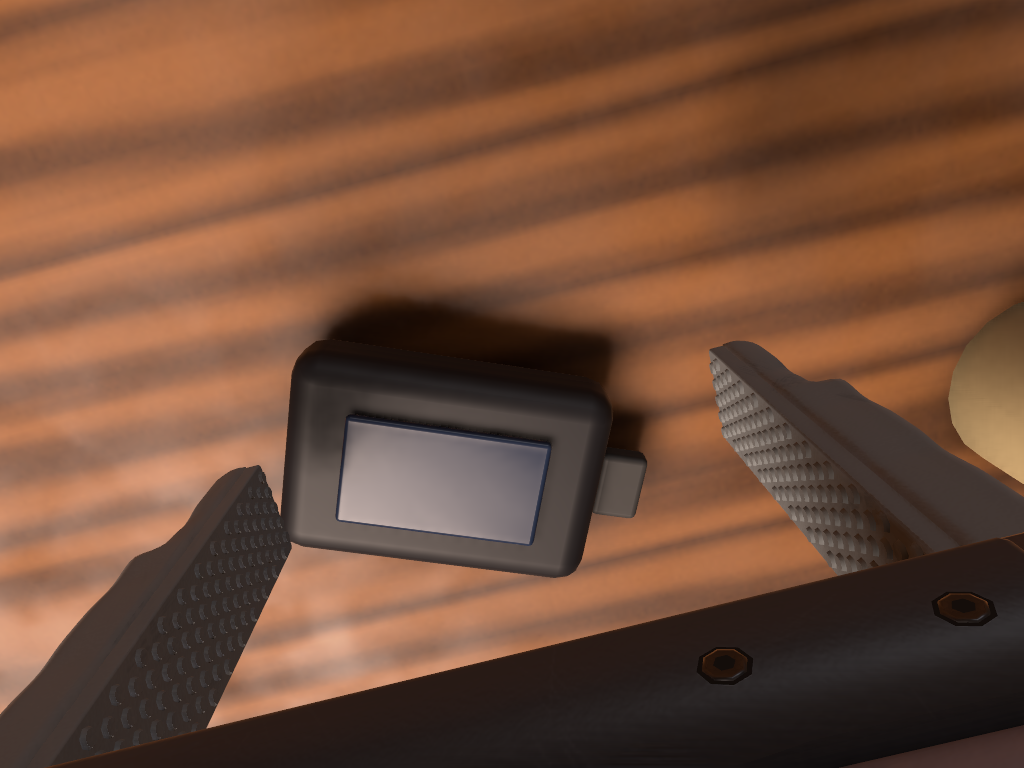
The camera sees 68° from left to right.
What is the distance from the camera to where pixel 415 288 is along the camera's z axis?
8.58 inches

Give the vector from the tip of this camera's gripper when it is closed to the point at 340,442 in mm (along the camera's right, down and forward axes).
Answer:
(-42, -1, 19)

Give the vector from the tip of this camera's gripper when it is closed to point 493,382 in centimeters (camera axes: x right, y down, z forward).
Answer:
(-0.1, -1.7, 2.0)

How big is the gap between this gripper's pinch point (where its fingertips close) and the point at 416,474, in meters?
0.030

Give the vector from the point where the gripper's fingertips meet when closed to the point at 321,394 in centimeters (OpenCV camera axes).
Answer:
(-4.6, -1.4, 1.5)

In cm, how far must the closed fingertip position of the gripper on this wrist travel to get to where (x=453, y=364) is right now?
3.5

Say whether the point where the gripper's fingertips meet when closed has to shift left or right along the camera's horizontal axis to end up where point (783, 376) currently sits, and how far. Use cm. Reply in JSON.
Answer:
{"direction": "right", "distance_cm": 5.8}

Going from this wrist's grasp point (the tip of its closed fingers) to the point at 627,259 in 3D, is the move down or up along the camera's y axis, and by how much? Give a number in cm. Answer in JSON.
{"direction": "up", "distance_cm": 5.2}

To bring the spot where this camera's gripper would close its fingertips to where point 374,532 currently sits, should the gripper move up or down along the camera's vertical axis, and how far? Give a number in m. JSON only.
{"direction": "down", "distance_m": 0.026}

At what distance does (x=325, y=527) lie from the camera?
8.35 inches

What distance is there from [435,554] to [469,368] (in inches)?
2.16

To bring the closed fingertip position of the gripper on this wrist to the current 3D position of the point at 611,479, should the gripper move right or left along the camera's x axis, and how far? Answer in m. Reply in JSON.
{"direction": "right", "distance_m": 0.034}

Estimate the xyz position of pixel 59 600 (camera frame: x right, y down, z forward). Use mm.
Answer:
(-148, 71, 246)

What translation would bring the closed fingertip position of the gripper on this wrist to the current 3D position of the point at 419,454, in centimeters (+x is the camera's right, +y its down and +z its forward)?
(-2.0, 0.3, 1.8)

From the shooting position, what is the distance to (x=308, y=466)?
206 millimetres

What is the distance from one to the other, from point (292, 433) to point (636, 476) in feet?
0.324

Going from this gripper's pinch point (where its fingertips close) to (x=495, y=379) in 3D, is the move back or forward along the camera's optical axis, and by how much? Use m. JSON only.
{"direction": "forward", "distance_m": 0.021}

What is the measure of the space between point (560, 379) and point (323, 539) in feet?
0.266

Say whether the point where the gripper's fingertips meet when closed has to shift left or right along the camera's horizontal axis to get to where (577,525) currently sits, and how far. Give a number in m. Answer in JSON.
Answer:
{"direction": "right", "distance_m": 0.023}

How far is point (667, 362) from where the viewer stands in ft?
0.747
